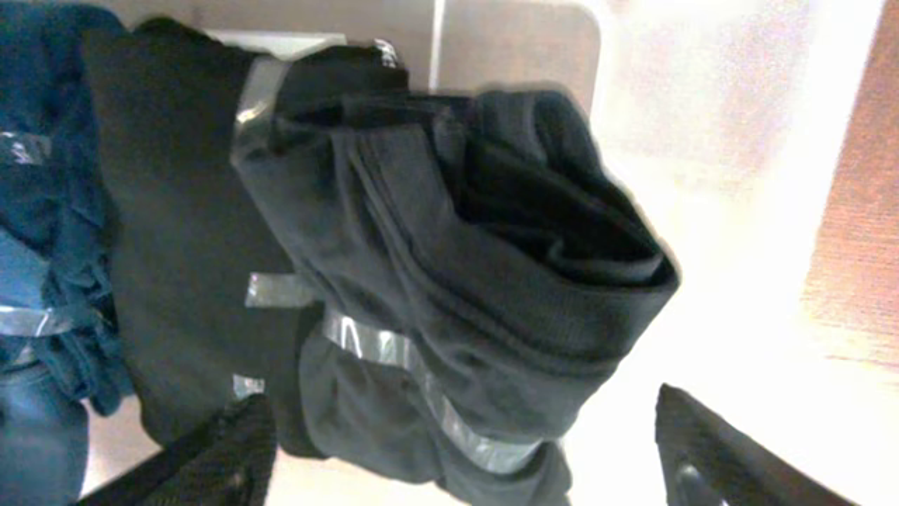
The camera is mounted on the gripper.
If the left and right halves of the photo were swapped, would the part of the dark blue jeans at (42, 416) end up in the right half? yes
Would turning the camera left swing it toward or away from the dark blue jeans at (42, 416)? toward
